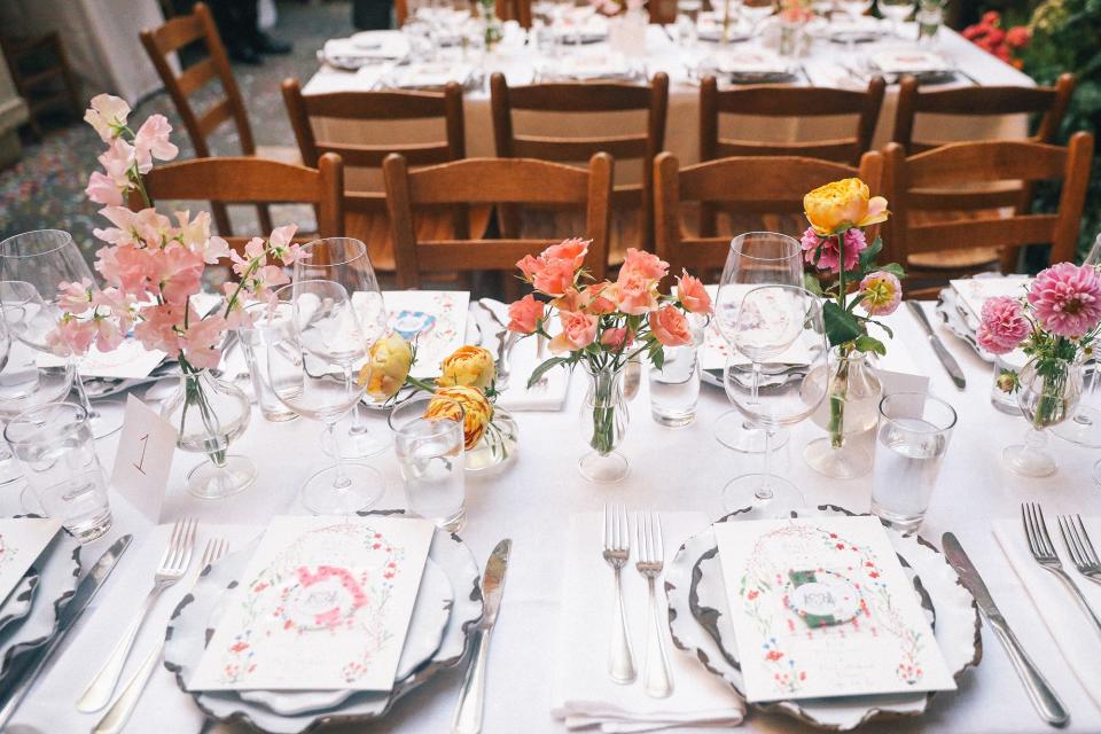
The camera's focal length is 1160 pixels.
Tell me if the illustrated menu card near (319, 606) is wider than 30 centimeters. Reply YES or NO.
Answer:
NO.
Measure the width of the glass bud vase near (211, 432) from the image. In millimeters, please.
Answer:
roughly 59 millimeters
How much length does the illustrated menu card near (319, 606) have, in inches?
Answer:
About 7.7 inches, I think.
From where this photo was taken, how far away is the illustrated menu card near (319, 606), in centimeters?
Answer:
Approximately 77.6 centimeters.
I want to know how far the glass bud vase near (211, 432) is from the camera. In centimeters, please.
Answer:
92.5 centimeters or so.
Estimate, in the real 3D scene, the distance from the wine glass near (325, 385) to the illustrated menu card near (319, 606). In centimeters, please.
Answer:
Somewhere around 18.3 centimeters.
